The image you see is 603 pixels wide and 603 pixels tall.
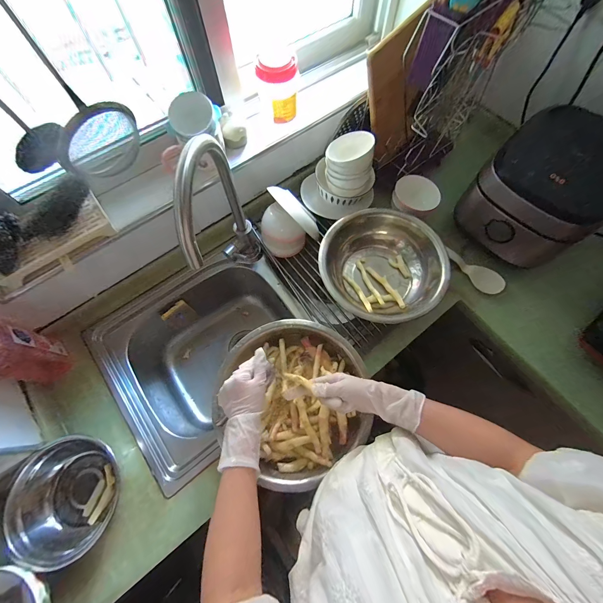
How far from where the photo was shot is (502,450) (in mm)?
373

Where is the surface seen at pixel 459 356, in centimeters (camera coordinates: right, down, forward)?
(43.6, 15.2, 77.3)

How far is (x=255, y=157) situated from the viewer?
68.9cm

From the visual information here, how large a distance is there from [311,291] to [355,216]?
0.21m

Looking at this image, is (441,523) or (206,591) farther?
(206,591)

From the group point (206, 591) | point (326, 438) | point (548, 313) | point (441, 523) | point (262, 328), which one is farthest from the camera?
point (548, 313)

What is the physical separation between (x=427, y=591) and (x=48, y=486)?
2.172ft

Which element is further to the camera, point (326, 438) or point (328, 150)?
point (328, 150)

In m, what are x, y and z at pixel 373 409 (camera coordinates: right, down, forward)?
(0.118, 0.176, 0.456)

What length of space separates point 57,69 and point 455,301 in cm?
125.9

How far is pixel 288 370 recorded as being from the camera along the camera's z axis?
23.12 inches

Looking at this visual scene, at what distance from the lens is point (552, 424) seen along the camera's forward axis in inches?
25.70

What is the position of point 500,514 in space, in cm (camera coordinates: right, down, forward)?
(16.9, 18.0, 23.7)

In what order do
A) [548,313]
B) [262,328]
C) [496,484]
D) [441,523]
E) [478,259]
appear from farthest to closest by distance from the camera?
[478,259]
[548,313]
[262,328]
[496,484]
[441,523]

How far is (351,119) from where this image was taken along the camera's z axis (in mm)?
681

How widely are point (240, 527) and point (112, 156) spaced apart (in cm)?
59.7

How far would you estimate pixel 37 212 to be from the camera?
0.50 metres

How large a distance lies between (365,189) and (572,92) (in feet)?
1.77

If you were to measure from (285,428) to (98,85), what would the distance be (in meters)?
1.13

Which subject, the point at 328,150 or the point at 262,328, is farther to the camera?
the point at 328,150

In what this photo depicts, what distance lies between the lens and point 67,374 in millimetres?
634

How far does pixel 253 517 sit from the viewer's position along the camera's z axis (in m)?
0.38

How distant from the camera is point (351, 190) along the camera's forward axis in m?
0.72
